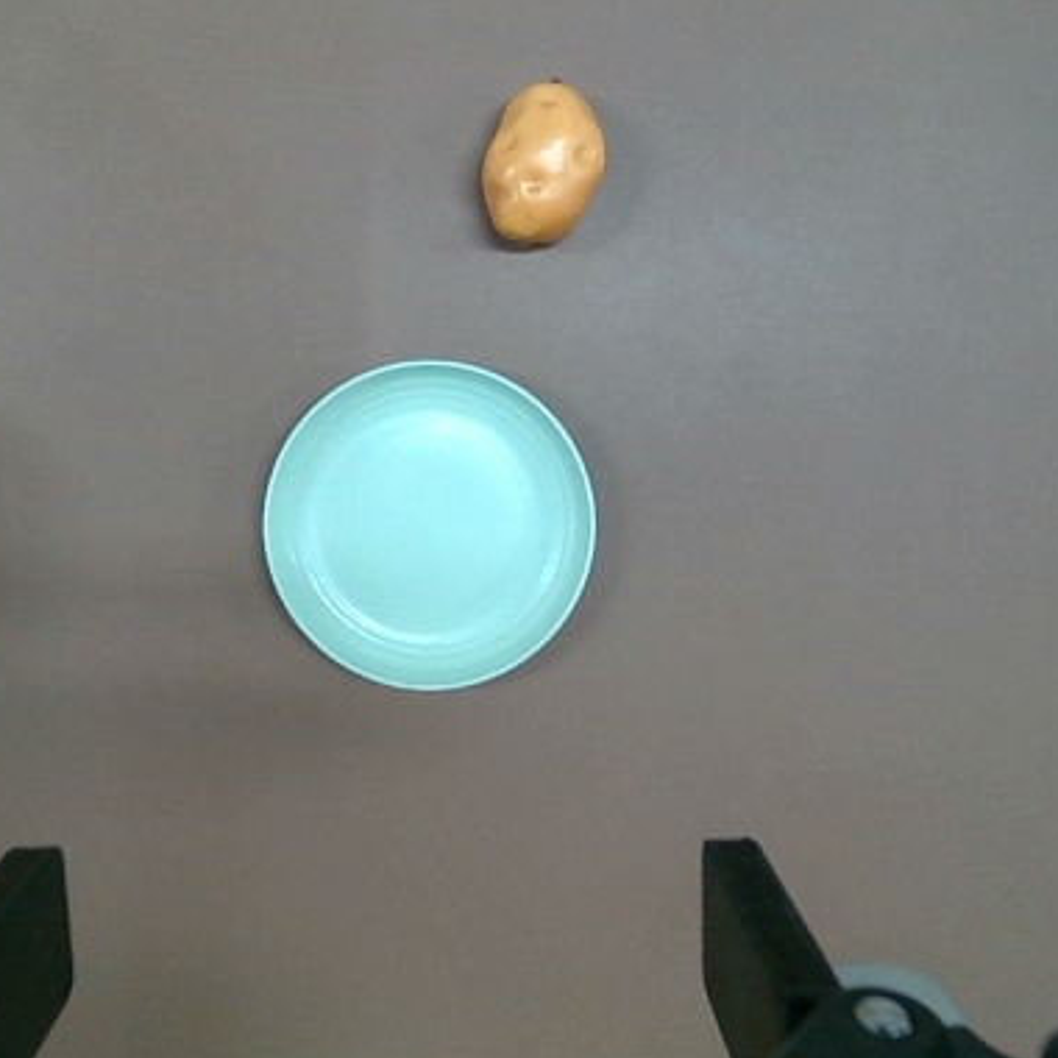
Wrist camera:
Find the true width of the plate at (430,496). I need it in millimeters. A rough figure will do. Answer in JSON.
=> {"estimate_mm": 196}
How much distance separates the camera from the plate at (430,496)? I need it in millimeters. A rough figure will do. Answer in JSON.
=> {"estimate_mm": 654}
